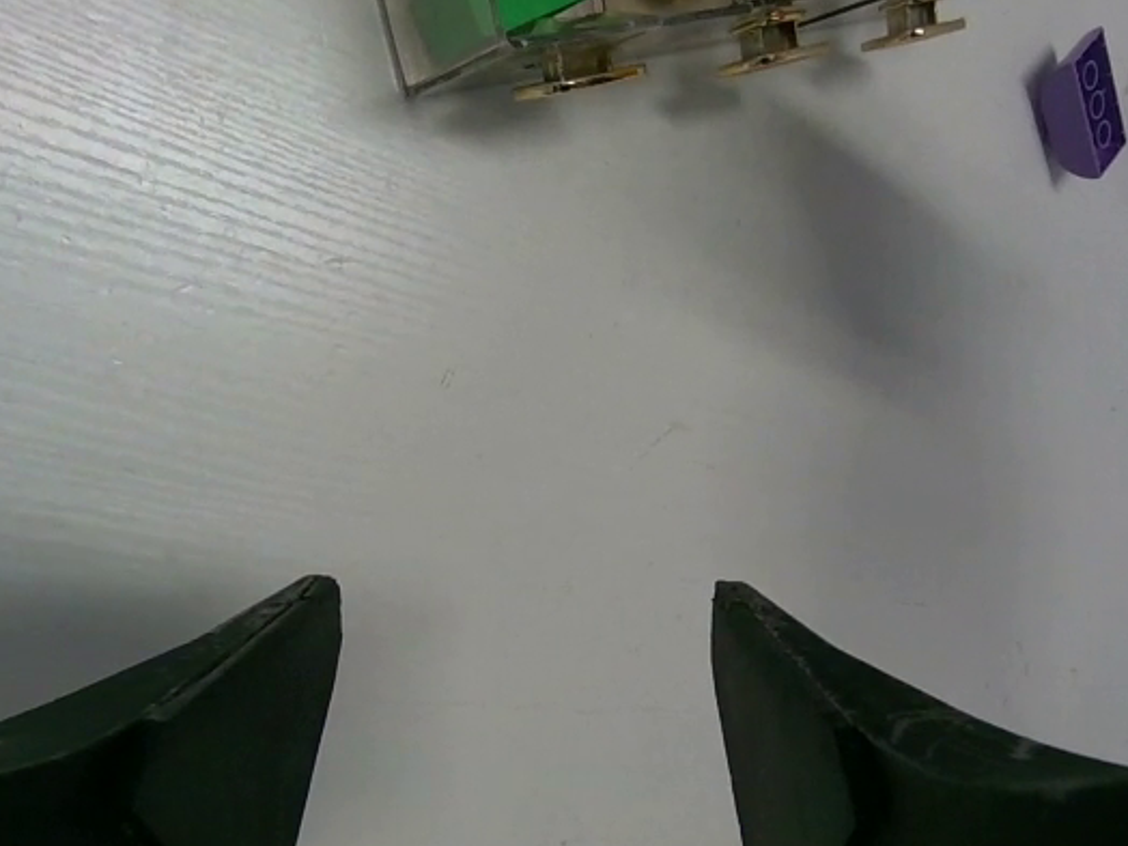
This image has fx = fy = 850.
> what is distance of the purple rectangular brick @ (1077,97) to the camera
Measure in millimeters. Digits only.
407
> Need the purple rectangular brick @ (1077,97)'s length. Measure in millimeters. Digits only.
63
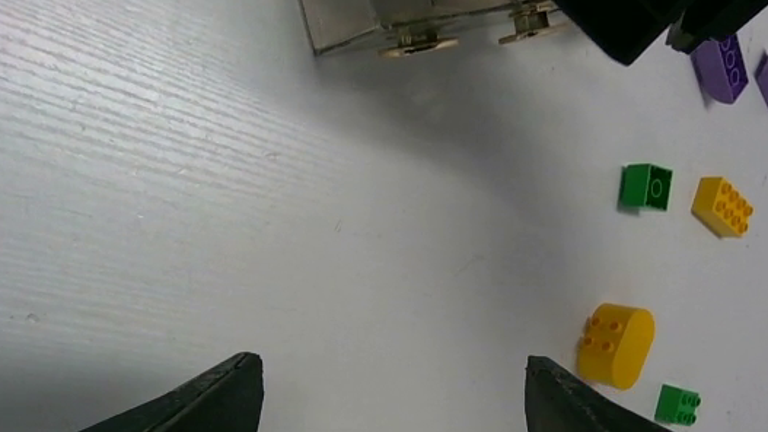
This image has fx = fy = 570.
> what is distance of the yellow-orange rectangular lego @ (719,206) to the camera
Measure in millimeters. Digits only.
487
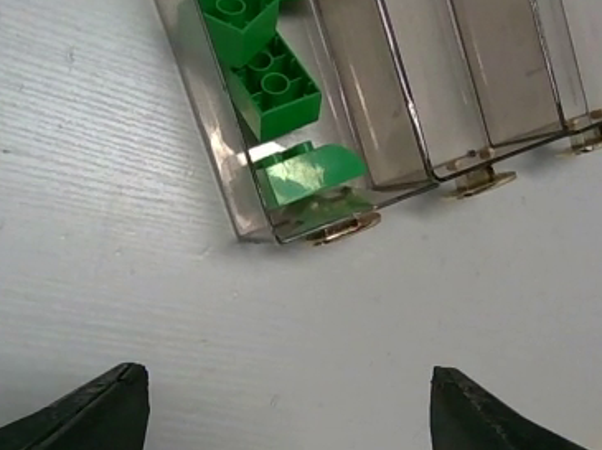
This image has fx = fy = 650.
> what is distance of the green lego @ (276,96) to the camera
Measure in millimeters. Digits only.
294
